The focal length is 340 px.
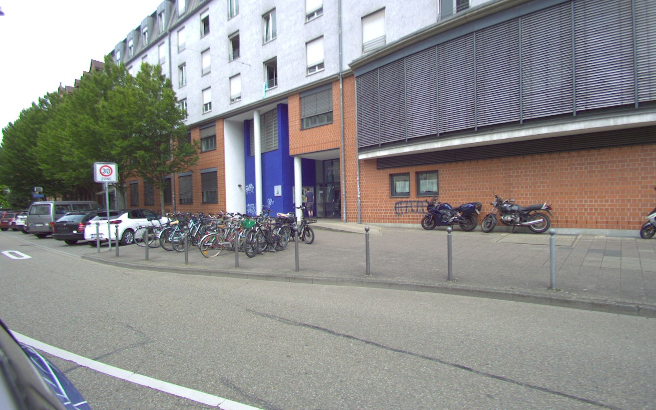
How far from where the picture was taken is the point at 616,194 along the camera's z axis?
32.9ft

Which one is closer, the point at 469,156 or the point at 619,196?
the point at 619,196

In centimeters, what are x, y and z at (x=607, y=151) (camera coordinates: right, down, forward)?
(846, -151, 1013)

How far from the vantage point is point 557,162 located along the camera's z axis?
432 inches

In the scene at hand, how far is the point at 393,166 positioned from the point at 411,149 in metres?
1.64

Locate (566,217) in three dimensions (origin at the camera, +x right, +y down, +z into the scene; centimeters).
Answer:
(775, 42, 1083)

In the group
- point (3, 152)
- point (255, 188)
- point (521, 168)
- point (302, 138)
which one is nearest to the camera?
point (521, 168)

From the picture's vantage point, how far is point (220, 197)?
24.0 m

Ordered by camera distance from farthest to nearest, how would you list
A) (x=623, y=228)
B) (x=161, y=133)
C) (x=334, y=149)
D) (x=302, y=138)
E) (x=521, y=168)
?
1. (x=161, y=133)
2. (x=302, y=138)
3. (x=334, y=149)
4. (x=521, y=168)
5. (x=623, y=228)

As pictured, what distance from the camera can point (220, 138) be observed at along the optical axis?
23931 millimetres

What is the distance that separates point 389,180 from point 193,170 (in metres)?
17.4

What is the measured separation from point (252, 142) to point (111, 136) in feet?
29.5

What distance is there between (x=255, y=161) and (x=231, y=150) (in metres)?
3.13

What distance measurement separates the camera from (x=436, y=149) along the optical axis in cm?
1332

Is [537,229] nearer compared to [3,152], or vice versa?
[537,229]

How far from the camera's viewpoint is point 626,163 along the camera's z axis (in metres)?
9.85

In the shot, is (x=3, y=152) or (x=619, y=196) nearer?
(x=619, y=196)

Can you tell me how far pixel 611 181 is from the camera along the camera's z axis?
10077 mm

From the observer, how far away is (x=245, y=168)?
78.9 ft

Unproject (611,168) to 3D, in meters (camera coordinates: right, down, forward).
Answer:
(8.54, -1.02, 10.08)

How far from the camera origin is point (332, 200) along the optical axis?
893 inches

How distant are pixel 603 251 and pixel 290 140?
14723 mm

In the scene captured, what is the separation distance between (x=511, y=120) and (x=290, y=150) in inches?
449
